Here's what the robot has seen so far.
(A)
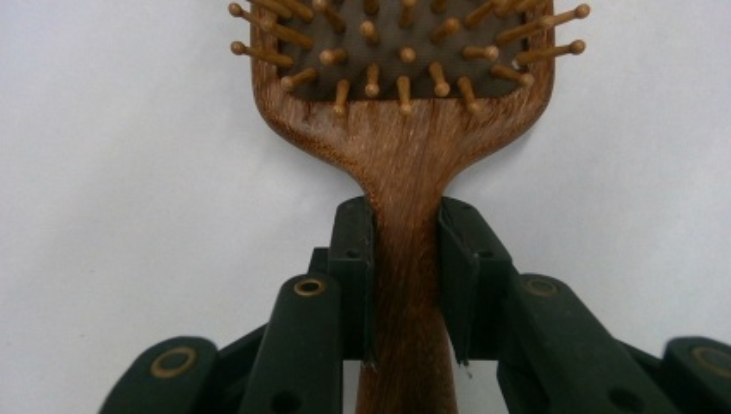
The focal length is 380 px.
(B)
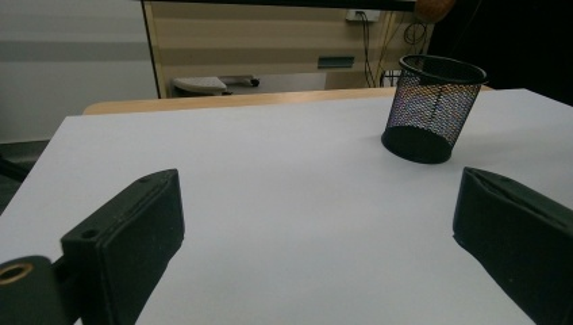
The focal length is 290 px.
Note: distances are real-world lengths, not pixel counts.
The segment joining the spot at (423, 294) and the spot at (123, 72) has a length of 138 cm.
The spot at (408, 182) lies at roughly 30 cm from the camera.
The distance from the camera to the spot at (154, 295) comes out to 18 cm.
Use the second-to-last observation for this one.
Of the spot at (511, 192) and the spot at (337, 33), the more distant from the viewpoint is the spot at (511, 192).
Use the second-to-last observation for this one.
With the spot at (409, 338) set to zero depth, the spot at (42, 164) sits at 4 cm.
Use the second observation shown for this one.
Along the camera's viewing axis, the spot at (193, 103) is 47 cm out.
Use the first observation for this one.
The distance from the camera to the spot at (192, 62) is 12 cm.
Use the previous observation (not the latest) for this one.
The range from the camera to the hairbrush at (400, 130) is 9 cm.
